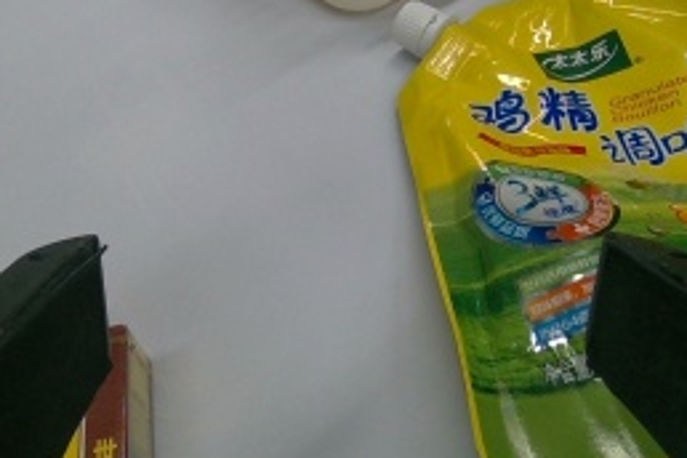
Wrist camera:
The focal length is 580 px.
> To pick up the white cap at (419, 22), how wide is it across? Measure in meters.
0.019m
